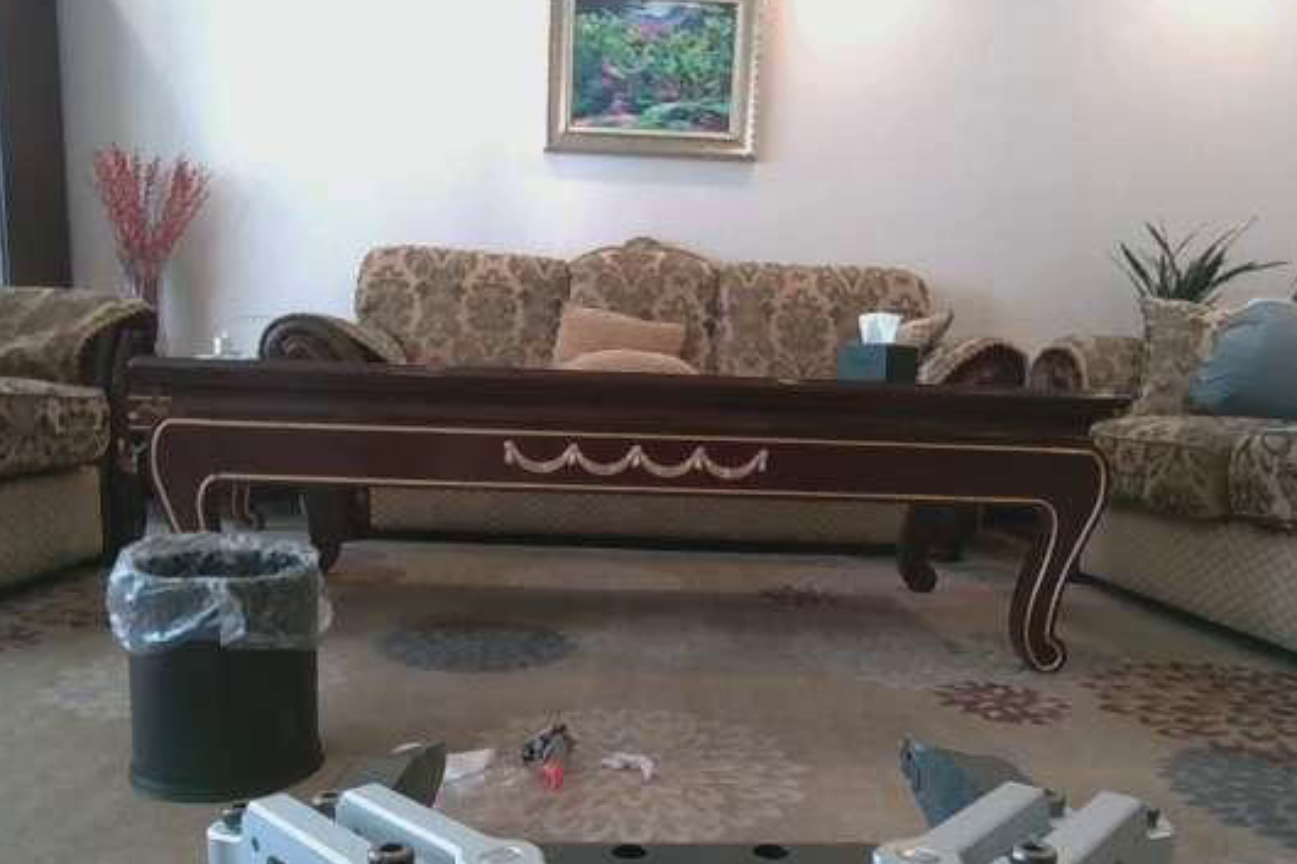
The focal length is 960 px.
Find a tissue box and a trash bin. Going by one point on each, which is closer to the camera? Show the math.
Tissue box: pixel (882, 363), depth ≈ 193.8 cm
Trash bin: pixel (219, 618), depth ≈ 104.8 cm
Depths: 104.8 < 193.8
Closer to the camera: trash bin
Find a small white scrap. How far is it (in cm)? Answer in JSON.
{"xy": [644, 764], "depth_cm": 124.0}
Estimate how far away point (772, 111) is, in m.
3.581
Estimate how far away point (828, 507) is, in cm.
271.3
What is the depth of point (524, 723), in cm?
139.6
